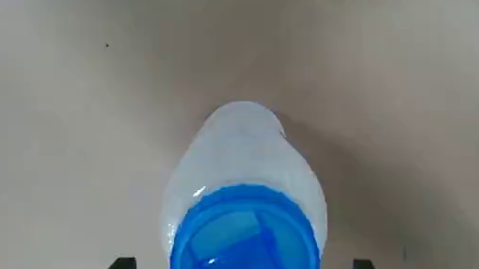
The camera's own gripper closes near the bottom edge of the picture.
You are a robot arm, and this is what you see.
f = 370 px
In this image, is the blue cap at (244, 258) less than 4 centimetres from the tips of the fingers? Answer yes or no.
Yes

